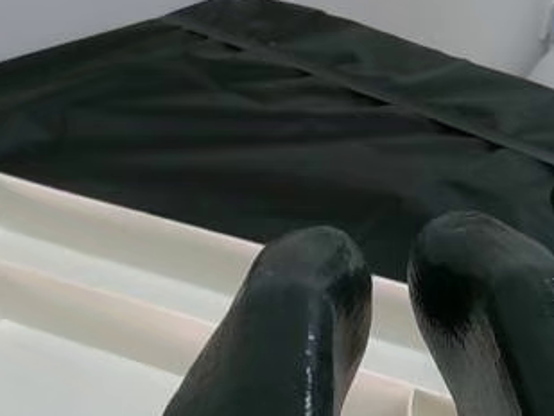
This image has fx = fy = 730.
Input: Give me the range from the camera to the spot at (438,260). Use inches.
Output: Estimated at 3.4 inches.
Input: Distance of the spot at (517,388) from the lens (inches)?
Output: Approximately 2.5 inches.
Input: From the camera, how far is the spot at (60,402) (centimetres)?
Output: Looks like 28.9 centimetres.
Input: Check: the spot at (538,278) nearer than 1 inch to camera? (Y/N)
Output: N
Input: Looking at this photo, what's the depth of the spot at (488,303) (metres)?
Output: It's about 0.072 metres away.
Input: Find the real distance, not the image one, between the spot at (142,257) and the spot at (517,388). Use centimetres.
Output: roughly 29.7 centimetres
